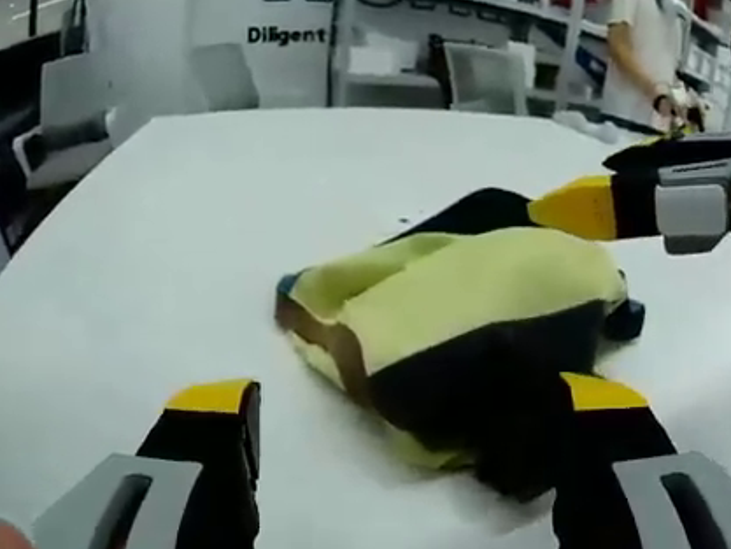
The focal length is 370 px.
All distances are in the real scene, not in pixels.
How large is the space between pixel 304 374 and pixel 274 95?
2.43 meters

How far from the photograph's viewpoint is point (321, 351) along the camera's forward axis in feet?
0.78

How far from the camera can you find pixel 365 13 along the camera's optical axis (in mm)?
2041

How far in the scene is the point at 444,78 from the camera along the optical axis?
179.8cm

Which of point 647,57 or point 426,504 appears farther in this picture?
point 647,57

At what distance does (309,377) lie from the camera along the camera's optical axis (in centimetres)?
23.6

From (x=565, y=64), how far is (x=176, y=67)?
2.49 m

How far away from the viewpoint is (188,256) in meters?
0.33

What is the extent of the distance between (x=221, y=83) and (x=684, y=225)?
186.3cm

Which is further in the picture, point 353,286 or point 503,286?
point 353,286

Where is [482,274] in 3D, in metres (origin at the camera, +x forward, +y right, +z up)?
(0.192, 0.062, -0.001)

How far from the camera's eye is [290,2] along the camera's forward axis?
6.238ft

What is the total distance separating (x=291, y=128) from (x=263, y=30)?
1866 mm

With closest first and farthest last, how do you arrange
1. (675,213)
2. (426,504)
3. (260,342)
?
1. (675,213)
2. (426,504)
3. (260,342)

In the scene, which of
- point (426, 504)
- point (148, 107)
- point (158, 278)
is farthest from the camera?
point (148, 107)

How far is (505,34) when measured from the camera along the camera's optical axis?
2295 millimetres

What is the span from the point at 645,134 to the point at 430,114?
956 mm

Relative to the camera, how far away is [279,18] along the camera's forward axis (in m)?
1.95

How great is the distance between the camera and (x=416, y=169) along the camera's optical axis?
54.3 cm

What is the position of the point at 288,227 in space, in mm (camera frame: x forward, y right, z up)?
(387, -82, 48)

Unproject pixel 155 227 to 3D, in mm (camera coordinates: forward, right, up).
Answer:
(372, -239, 44)

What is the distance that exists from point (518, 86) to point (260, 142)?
1.06 m
